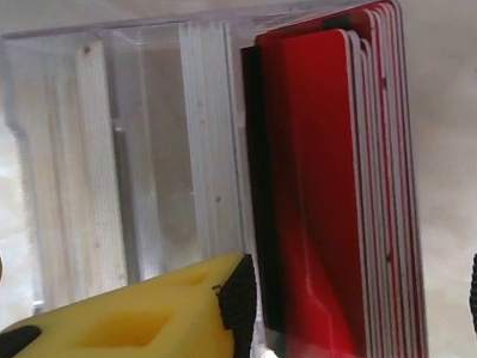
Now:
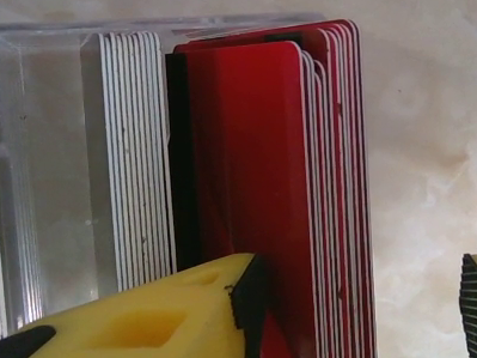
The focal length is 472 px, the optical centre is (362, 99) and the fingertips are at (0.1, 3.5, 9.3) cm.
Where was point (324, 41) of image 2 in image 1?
[369, 20]
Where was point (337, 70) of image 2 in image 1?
[381, 47]
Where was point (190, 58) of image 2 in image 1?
[263, 43]
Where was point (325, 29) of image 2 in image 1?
[370, 9]
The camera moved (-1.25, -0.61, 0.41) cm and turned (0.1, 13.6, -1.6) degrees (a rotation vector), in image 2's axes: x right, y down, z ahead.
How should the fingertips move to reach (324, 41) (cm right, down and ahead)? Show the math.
In image 1: (369, 20)
Lens distortion: small
With the camera's turn undone = (369, 20) rotated by (-0.1, -13.6, 1.6) degrees = (258, 18)
Parallax in x = 258 − 324 = -66 px
Pixels from centre = 258 − 362 = -104 px
Depth = (focal length × move right − pixels from centre × move ahead) ÷ parallax = (472 × (-1.25) − (-104) × 0.41) ÷ (-66) = (-590 − (-42.64)) ÷ (-66) = -547.36 ÷ (-66) = 8.3 cm
Right of the camera = (x − centre x) × depth ÷ focal length = (324 − 362) × 8.3 ÷ 472 = -0.7 cm
Down from the camera = (y − centre y) × depth ÷ focal length = (41 − 99) × 8.3 ÷ 472 = -1.0 cm
Offset = (right, down, depth) − fingertips = (-0.7, -1.0, 8.3) − (0.1, 3.5, 9.3) = (-0.8, -4.5, -1.0) cm
Between the fingers? no
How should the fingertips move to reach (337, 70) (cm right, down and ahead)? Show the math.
In image 1: (381, 47)
Lens distortion: small
With the camera's turn undone = (381, 47) rotated by (-0.1, -13.6, 1.6) degrees = (269, 46)
Parallax in x = 269 − 337 = -68 px
Pixels from centre = 269 − 362 = -93 px
Depth = (focal length × move right − pixels from centre × move ahead) ÷ parallax = (472 × (-1.25) − (-93) × 0.41) ÷ (-68) = (-590 − (-38.13)) ÷ (-68) = -551.87 ÷ (-68) = 8.1 cm
Right of the camera = (x − centre x) × depth ÷ focal length = (337 − 362) × 8.1 ÷ 472 = -0.4 cm
Down from the camera = (y − centre y) × depth ÷ focal length = (70 − 99) × 8.1 ÷ 472 = -0.5 cm
Offset = (right, down, depth) − fingertips = (-0.4, -0.5, 8.1) − (0.1, 3.5, 9.3) = (-0.5, -4.0, -1.2) cm
Between the fingers? no
